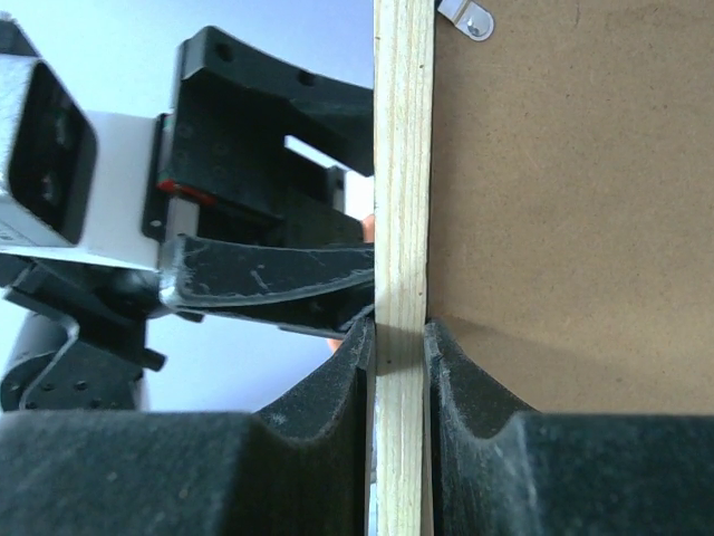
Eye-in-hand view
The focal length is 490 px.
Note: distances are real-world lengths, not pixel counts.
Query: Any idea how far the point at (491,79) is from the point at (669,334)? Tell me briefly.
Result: Looks like 123 millimeters.
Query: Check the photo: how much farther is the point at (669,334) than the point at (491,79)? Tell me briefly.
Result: Around 41 millimeters deeper.
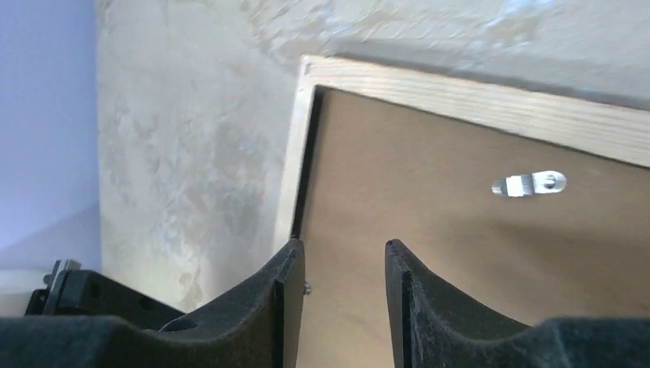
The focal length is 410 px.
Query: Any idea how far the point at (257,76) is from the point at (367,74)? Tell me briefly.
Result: Looks like 120 millimeters.
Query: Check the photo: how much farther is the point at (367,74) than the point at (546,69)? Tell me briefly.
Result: Around 39 millimeters deeper.
